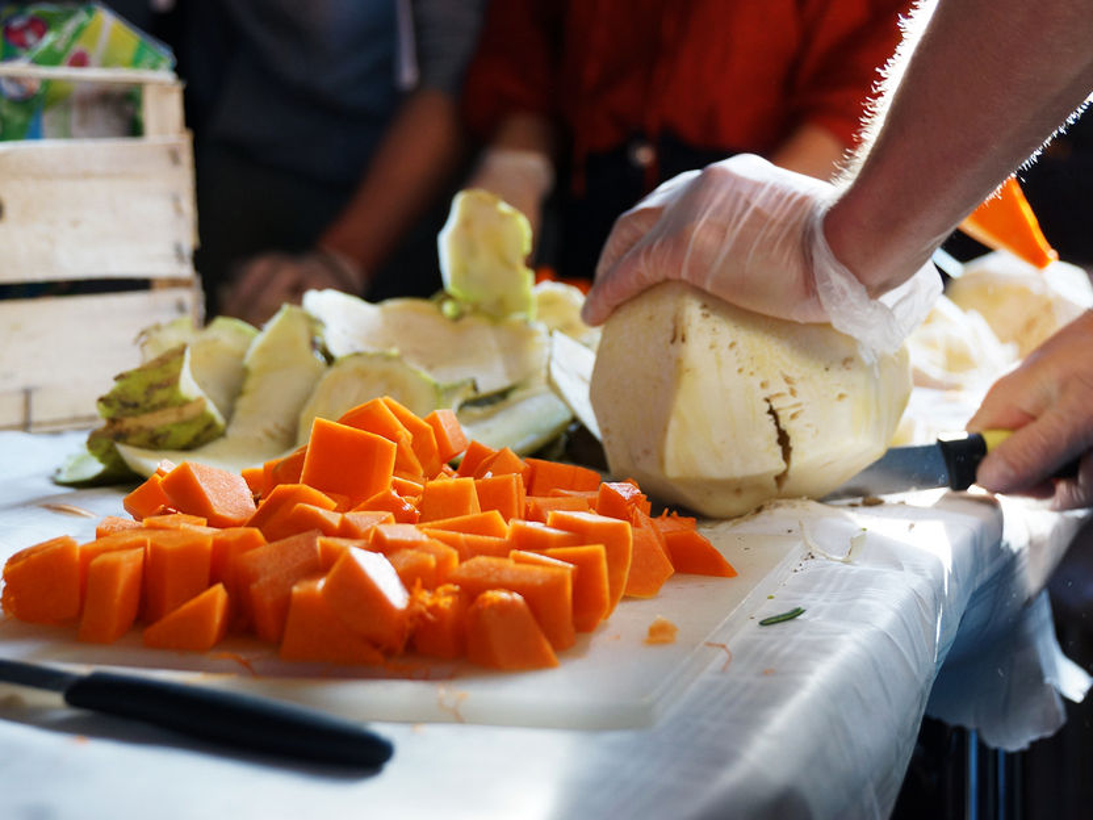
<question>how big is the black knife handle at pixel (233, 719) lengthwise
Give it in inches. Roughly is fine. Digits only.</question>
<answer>5</answer>
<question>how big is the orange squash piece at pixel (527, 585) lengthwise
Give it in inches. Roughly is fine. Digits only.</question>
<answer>2</answer>
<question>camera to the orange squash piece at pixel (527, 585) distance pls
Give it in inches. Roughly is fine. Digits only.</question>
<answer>26</answer>
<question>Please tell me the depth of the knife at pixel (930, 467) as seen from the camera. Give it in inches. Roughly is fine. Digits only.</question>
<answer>34</answer>
